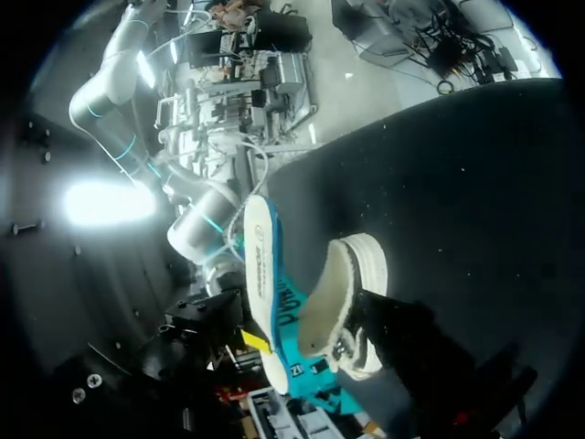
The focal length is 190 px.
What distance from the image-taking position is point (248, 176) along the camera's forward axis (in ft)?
4.131

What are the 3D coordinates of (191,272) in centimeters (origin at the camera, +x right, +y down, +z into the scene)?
(-377.4, 163.7, 592.9)

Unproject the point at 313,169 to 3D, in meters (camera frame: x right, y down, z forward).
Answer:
(0.027, -0.106, 0.355)

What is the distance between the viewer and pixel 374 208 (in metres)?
0.226

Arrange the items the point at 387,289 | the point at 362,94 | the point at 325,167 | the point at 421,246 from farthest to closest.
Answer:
the point at 362,94, the point at 325,167, the point at 387,289, the point at 421,246

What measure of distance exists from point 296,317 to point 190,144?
79.69 inches

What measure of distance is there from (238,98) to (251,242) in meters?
4.223

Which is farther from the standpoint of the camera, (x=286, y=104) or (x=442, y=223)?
(x=286, y=104)

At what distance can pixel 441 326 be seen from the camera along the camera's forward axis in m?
0.146

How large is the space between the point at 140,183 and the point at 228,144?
14.000 feet

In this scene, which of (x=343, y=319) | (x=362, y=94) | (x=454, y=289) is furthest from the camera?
(x=362, y=94)

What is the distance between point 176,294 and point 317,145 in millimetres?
5613

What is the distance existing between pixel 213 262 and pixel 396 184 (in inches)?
14.01

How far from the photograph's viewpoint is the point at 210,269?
34.9 centimetres

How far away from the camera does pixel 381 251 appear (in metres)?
0.225

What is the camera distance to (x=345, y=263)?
0.222m

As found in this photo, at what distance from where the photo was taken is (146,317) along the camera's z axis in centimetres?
276.6

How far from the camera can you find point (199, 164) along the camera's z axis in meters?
2.425

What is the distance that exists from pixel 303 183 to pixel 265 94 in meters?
2.166

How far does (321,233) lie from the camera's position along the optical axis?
0.382 meters

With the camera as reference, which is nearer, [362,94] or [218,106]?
[362,94]

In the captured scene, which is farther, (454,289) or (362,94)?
(362,94)

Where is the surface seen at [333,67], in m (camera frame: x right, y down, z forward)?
(0.282, -1.293, 1.166)
